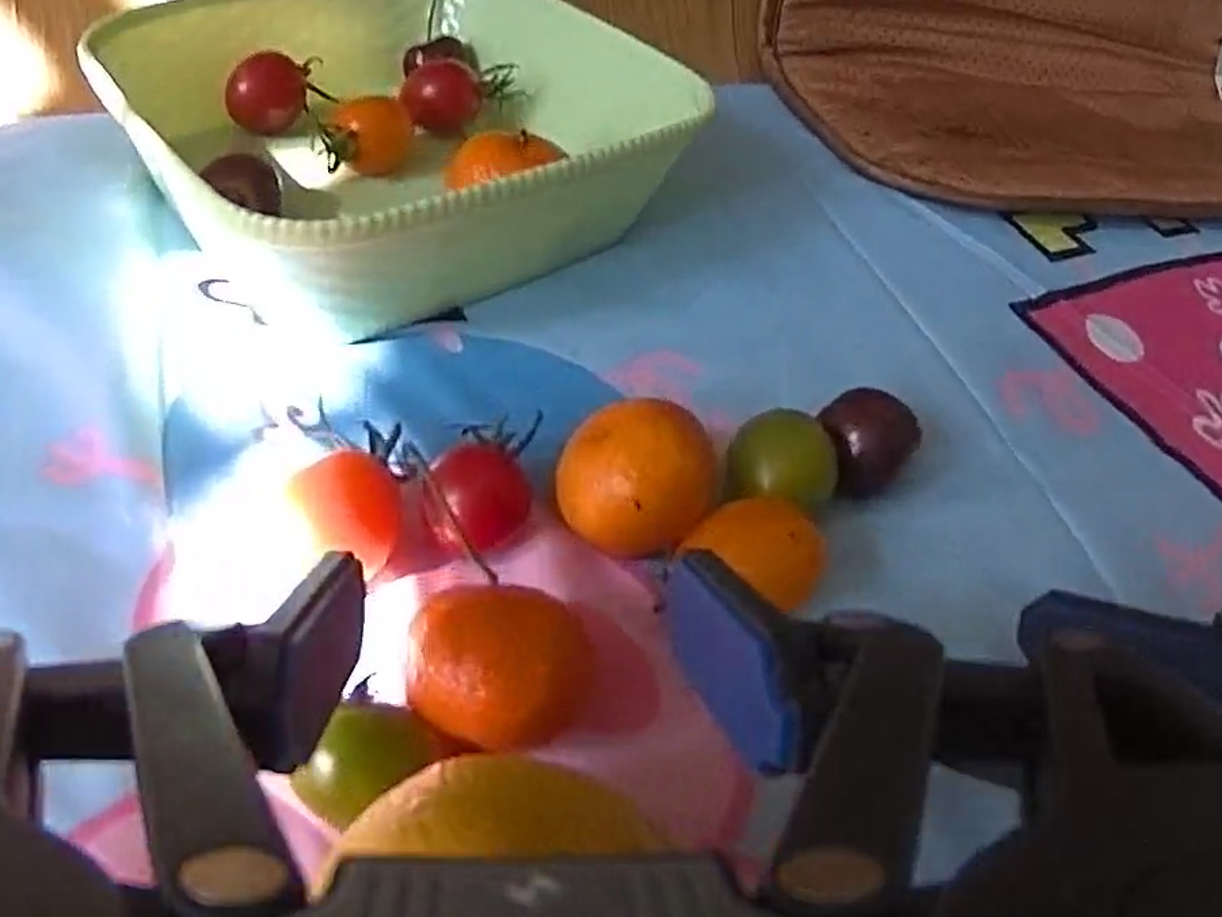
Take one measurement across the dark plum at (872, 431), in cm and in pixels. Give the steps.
Physical span ≈ 2.7 cm
Opposite edges: (859, 388), (889, 487)
Span in the image = sqrt((889 - 859)^2 + (487 - 388)^2) = 103 px
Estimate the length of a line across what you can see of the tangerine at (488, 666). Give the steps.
Physical span ≈ 3.7 cm
Opposite edges: (404, 662), (595, 673)
Span in the image = sqrt((595 - 404)^2 + (673 - 662)^2) = 191 px
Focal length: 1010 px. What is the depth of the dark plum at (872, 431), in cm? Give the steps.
Distance from the camera = focal length * physical span / span in the image = 1010 * 2.7 / 103 = 26.5 cm
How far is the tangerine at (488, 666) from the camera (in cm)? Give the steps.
Distance from the camera = focal length * physical span / span in the image = 1010 * 3.7 / 191 = 19.6 cm
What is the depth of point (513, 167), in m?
0.30
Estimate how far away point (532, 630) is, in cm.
18.3
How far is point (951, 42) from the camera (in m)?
0.49
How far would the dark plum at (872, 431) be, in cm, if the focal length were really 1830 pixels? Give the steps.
Distance from the camera = focal length * physical span / span in the image = 1830 * 2.7 / 103 = 48.0 cm
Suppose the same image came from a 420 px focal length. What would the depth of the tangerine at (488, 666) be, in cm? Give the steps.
Distance from the camera = focal length * physical span / span in the image = 420 * 3.7 / 191 = 8.1 cm
